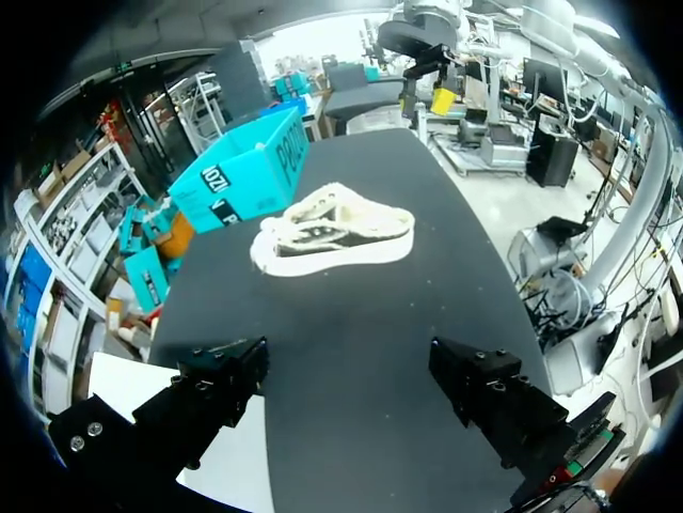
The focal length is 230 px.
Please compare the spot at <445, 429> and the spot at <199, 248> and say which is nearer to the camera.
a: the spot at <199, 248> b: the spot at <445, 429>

b

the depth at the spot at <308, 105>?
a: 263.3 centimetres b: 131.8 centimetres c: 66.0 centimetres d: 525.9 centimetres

b

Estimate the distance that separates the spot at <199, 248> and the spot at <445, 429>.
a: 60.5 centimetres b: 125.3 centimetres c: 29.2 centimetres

a

